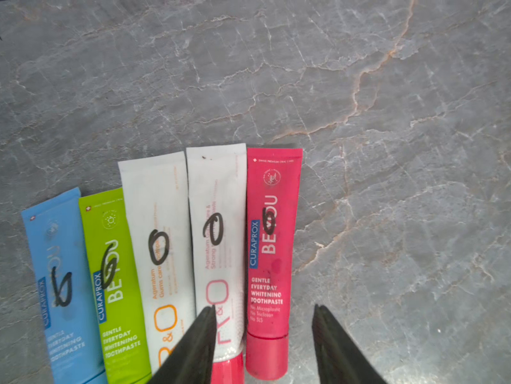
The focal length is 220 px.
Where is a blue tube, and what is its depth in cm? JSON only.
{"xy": [58, 239], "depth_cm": 16.1}
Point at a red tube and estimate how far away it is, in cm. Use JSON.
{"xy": [272, 239], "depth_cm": 15.5}
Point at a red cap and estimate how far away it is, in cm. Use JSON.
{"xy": [228, 371], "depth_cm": 13.4}
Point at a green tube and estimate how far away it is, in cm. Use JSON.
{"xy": [115, 299], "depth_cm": 14.6}
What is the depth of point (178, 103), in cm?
19.6
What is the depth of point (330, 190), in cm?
18.2
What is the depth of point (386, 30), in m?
0.21
